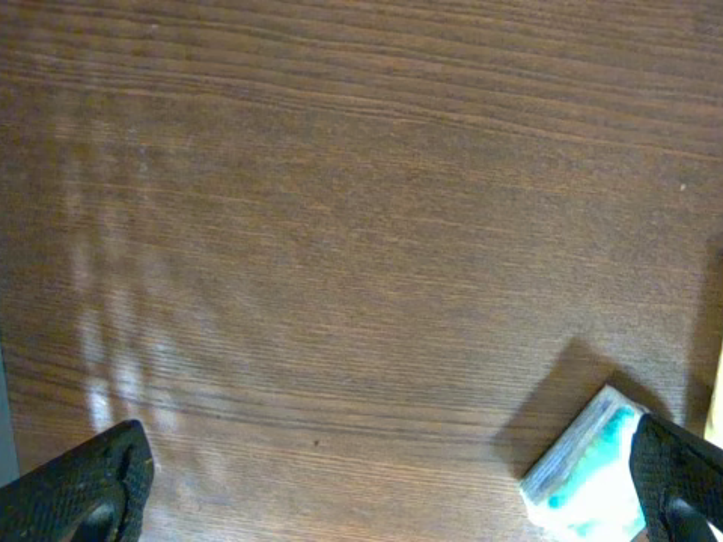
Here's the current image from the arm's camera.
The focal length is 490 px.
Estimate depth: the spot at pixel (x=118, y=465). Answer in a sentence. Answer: The spot at pixel (x=118, y=465) has a depth from the camera of 8.7 centimeters.
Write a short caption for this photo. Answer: Gripper over a wooden surface
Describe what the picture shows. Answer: Two black gripper fingers reach in over a mostly bare brown wood-grain surface, with a shiny white and teal item by the right finger and parts of other objects at the left and right edges.
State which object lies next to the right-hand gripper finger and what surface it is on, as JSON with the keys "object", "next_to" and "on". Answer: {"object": "white and teal item", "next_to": "right gripper finger", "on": "dark brown wooden surface"}
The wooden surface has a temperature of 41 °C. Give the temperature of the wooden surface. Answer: 41 °C
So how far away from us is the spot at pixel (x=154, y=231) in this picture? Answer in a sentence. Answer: As far as I can tell, the spot at pixel (x=154, y=231) is 25.2 centimeters from the camera.
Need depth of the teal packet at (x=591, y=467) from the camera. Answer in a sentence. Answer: The distance between the lens and the teal packet at (x=591, y=467) is 23.0 centimeters.
